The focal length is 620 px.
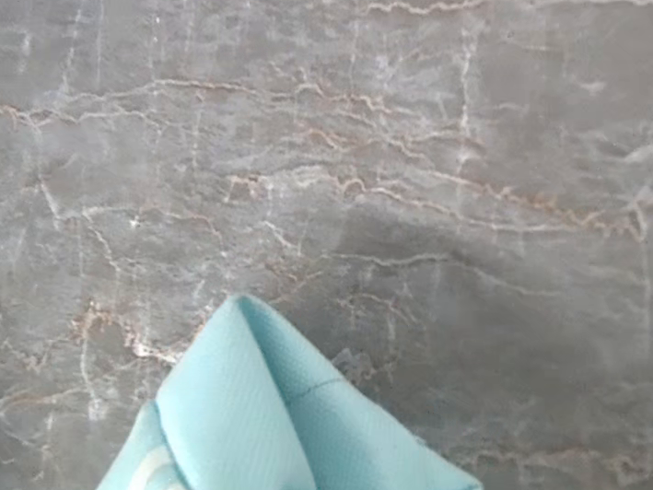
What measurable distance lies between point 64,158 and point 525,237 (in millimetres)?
128

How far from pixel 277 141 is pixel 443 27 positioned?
0.047 m

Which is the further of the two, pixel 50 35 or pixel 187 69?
pixel 50 35

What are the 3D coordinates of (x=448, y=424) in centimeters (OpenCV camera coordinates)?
(2.6, 3.6, 12.7)

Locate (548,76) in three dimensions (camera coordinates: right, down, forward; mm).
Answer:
(49, -34, 137)

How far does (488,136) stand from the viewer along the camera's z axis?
0.455ft

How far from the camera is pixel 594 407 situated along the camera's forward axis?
4.64 inches

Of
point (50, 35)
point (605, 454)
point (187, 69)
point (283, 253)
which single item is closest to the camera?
point (605, 454)

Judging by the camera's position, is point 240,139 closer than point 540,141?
No

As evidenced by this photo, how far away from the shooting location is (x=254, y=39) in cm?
16.7

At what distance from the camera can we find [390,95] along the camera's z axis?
0.150 meters

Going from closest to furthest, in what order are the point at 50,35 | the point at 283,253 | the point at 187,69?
the point at 283,253 < the point at 187,69 < the point at 50,35

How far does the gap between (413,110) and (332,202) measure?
1.07 inches

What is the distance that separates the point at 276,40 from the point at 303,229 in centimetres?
4.8

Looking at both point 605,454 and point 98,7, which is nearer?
point 605,454

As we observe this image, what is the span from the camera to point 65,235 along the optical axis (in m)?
0.174

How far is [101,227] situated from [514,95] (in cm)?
11.0

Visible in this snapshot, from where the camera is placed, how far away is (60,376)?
0.164 metres

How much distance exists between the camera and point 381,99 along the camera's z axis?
150 millimetres

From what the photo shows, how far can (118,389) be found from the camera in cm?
15.7

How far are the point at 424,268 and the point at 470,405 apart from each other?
0.097ft

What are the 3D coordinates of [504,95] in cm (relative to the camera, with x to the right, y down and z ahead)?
(4.0, -3.0, 14.0)

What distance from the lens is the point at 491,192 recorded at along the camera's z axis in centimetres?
13.6
